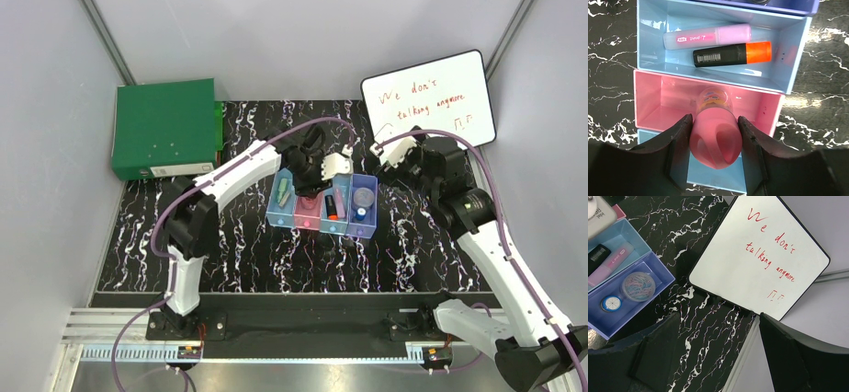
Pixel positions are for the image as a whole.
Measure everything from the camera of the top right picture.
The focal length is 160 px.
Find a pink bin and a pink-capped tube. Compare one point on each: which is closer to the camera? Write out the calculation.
Pink bin: pixel (649, 96), depth ~ 21.8 cm
Pink-capped tube: pixel (715, 145), depth ~ 11.6 cm
Comparison: 11.6 < 21.8
Closer to the camera: pink-capped tube
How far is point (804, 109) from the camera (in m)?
0.25
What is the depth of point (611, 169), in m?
0.04
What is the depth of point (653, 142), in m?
0.08
